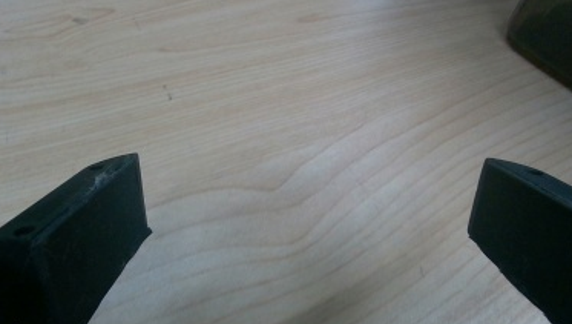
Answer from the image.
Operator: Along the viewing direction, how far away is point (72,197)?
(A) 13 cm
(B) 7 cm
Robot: B
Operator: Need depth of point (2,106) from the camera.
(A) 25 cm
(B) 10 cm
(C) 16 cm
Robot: C
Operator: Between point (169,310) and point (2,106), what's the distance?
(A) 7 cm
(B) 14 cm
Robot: B
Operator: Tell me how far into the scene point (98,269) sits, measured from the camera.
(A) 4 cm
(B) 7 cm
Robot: B
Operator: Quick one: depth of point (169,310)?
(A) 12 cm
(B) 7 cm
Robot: A
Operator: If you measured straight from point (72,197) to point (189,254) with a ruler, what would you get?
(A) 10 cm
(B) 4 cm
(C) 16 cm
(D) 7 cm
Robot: D
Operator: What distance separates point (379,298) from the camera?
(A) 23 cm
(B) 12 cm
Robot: B
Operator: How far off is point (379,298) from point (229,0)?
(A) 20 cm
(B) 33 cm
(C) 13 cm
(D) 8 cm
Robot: A
